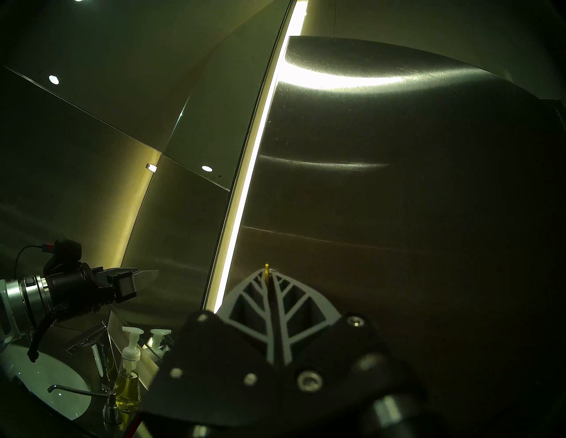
> Depth reading at pixel (70, 276)?
24.4 centimeters.
> Work out how far pixel (103, 282) is from the camera's viewpoint.
27.3 centimeters.
> distance from camera to pixel (106, 294)?
26.4 centimeters.
> How far away does pixel (127, 283) sit from the point where this was shot?
28.4 centimeters.
